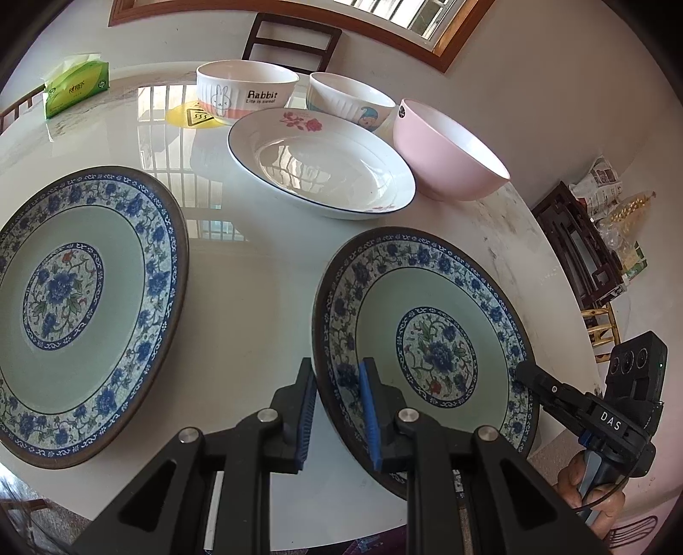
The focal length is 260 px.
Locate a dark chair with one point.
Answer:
[295, 41]

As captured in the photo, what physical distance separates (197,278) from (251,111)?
18.2cm

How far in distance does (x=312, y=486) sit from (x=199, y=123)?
12.87 inches

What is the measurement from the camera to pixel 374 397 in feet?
0.295

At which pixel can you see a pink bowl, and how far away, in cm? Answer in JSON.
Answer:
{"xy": [448, 157], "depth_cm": 20.3}

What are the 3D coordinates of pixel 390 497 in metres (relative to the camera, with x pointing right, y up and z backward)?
(0.030, -0.112, -0.111)

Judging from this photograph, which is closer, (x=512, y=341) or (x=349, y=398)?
(x=349, y=398)

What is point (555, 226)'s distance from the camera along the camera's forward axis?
143.7 cm

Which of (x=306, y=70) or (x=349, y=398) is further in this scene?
(x=306, y=70)

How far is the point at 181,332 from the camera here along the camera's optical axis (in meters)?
0.117

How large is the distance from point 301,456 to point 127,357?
3.76 inches

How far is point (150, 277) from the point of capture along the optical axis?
0.115 meters

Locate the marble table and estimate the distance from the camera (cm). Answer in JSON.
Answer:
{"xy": [255, 265], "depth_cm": 15.2}

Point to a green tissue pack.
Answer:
(77,86)

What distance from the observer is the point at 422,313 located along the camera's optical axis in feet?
0.580

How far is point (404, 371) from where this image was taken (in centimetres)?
14.9

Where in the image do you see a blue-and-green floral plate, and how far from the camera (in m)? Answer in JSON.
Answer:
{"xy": [427, 341], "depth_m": 0.167}

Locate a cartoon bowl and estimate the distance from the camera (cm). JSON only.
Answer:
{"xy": [350, 100], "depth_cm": 22.4}

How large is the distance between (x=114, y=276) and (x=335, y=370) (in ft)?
0.445

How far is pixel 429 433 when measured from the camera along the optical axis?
6.7 cm

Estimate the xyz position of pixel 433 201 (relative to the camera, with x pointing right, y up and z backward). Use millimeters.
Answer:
(113, 109, -277)

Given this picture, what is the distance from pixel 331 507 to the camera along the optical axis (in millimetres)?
99

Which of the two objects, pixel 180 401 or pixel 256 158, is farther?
pixel 256 158
